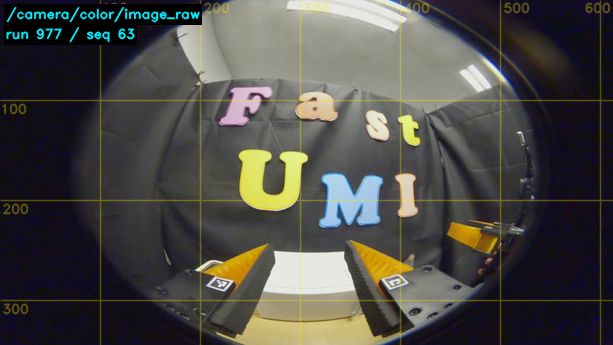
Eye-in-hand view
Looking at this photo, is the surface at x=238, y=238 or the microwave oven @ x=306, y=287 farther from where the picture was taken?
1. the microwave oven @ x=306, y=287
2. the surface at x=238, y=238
2
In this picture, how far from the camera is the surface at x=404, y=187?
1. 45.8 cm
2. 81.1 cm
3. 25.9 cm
2
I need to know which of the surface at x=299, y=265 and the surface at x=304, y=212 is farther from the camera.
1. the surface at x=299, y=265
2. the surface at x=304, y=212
2
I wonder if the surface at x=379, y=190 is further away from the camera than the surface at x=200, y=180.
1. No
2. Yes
2
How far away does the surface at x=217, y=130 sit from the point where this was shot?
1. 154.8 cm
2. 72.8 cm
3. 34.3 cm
2
